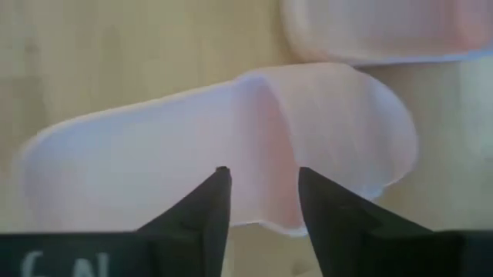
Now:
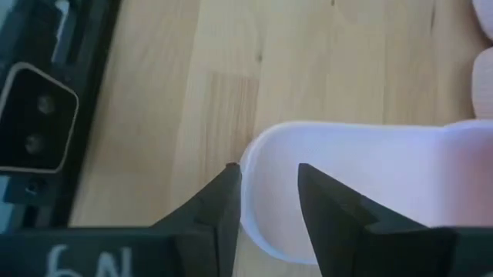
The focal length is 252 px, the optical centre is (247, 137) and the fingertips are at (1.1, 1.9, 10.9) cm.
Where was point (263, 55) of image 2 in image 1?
[34, 44]
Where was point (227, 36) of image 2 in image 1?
out of view
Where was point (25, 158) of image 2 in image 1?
out of view
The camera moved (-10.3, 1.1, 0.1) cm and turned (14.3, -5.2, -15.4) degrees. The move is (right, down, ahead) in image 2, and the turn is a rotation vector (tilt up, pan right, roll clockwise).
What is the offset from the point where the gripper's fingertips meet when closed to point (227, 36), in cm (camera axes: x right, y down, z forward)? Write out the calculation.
In image 1: out of view, so can't triangulate
Estimated depth: about 17.2 cm
Right of the camera = (x - centre x) * depth / focal length = (227 - 247) * 17.2 / 252 = -1.4 cm
Down from the camera = (y - centre y) * depth / focal length = (36 - 137) * 17.2 / 252 = -6.9 cm
From the fingertips = (right, down, depth) - fingertips = (-1.4, -6.9, 17.2) - (1.1, 1.9, 10.9) = (-2.5, -8.8, 6.3) cm
Would closing now pinch that exact spot? no
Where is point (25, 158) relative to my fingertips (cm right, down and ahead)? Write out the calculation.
In image 1: out of view, so can't triangulate
Estimated depth: about 10.8 cm
Right of the camera = (x - centre x) * depth / focal length = (25 - 247) * 10.8 / 252 = -9.5 cm
Down from the camera = (y - centre y) * depth / focal length = (158 - 137) * 10.8 / 252 = 0.9 cm
From the fingertips = (right, down, depth) - fingertips = (-9.5, 0.9, 10.8) - (1.1, 1.9, 10.9) = (-10.6, -1.0, -0.1) cm
Would closing now pinch that exact spot? no
